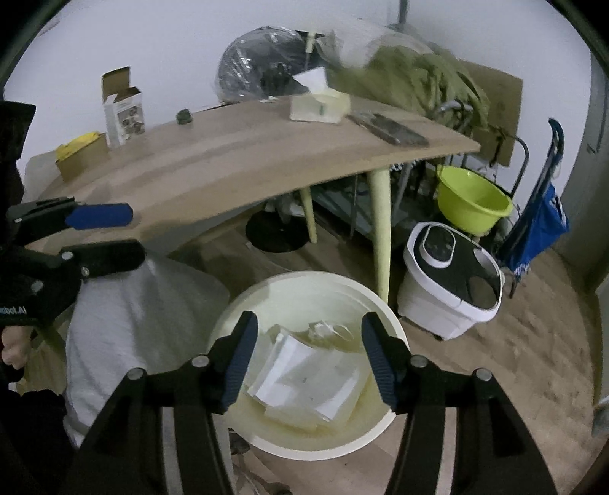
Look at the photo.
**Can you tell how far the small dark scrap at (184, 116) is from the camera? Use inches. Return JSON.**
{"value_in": 18.0}

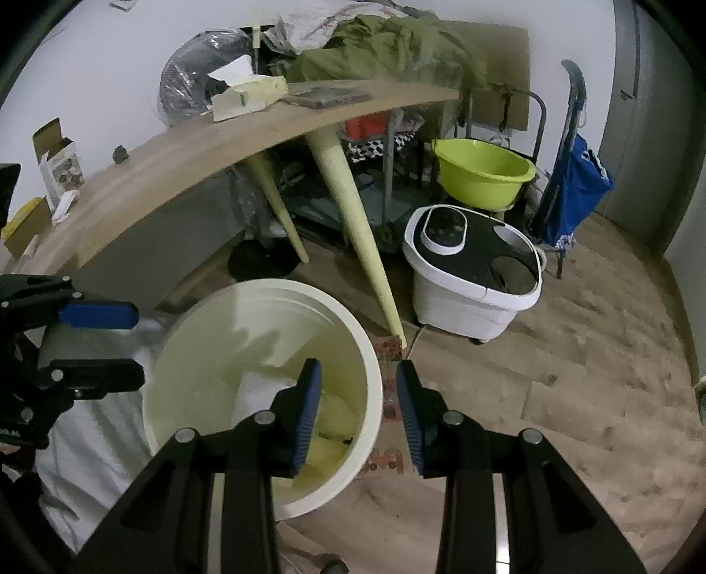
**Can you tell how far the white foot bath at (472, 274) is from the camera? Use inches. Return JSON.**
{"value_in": 24.2}

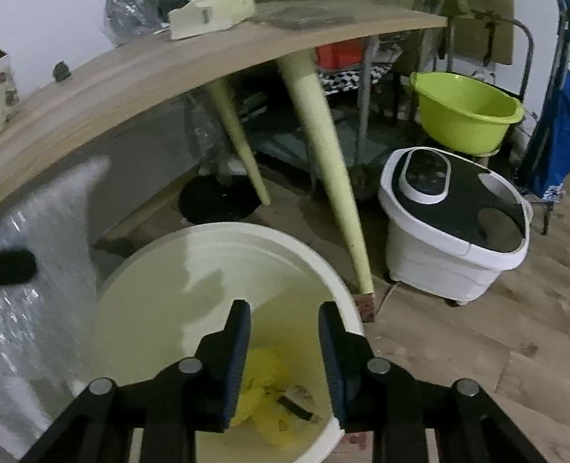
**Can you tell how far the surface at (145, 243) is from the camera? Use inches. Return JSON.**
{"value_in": 42.8}

